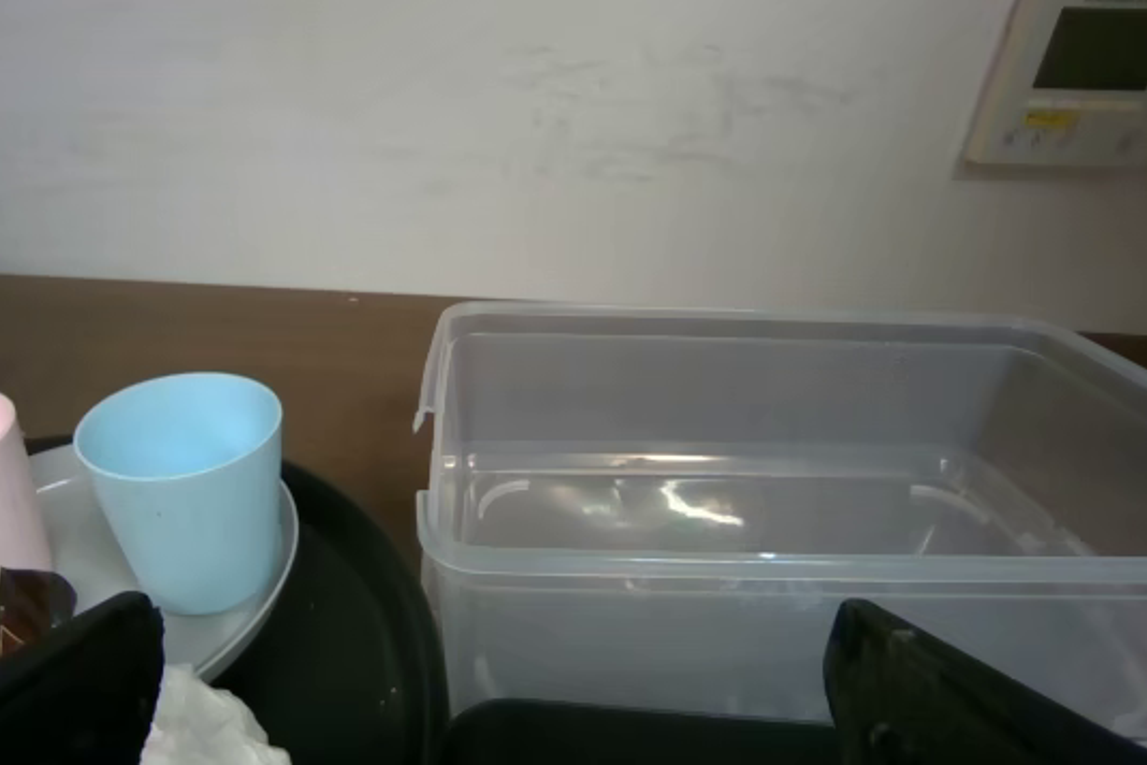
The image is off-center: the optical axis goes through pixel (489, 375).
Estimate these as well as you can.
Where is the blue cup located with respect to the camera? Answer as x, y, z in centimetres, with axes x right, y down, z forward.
(-13.4, 2.7, 29.9)
